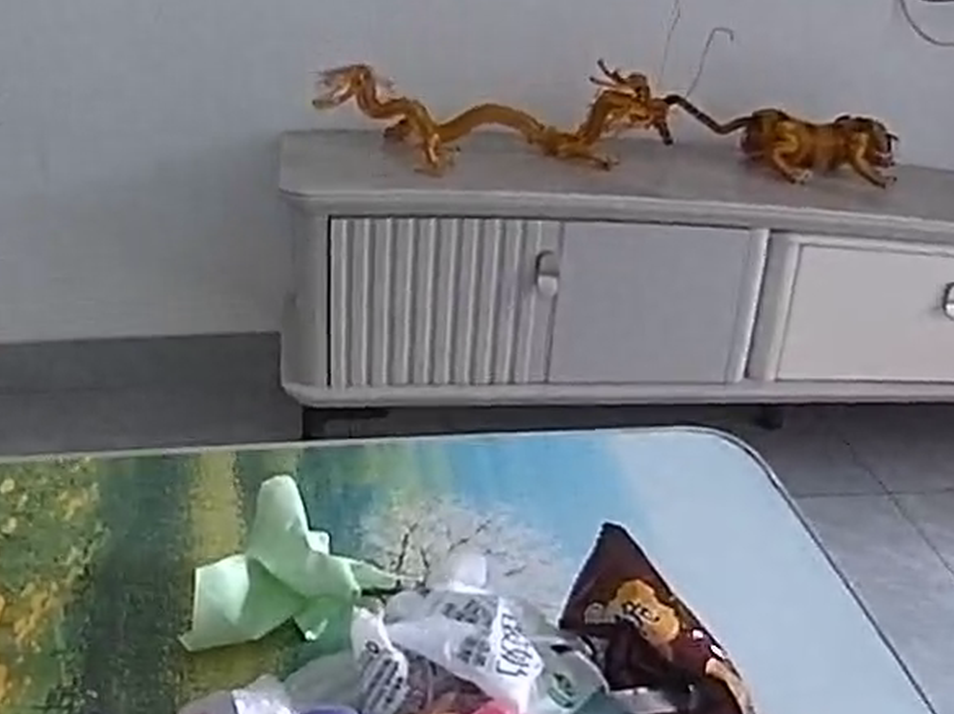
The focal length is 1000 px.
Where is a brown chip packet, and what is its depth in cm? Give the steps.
Location: (659, 643)
Edges: (617, 695), (703, 626)
Span in pixels = √((703 - 617)² + (695 - 626)²) = 110 px
Real span ≈ 4.2 cm
Distance = focal length · real span / span in pixels = 1000 · 4.2 / 110 = 38.2 cm
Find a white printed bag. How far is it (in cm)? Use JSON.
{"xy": [480, 651], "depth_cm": 33.0}
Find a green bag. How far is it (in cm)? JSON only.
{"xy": [284, 577], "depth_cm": 39.5}
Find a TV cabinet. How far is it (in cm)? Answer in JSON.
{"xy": [741, 284], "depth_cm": 127.3}
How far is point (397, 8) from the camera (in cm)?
130.0
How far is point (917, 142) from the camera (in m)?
1.480
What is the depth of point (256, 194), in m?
1.434
